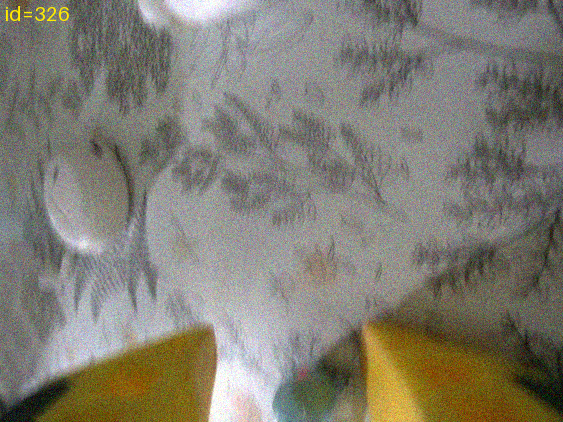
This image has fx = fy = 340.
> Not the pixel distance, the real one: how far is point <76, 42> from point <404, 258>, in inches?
Around 7.0 in.
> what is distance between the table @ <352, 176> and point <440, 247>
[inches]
Around 1.1 in.
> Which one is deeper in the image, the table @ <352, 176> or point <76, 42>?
Point <76, 42>.
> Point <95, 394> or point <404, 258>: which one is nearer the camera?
Point <95, 394>.
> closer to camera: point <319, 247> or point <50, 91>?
Point <319, 247>.
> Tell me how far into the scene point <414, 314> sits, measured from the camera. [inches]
Around 3.4 in.
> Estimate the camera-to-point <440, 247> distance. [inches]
Around 3.2 in.
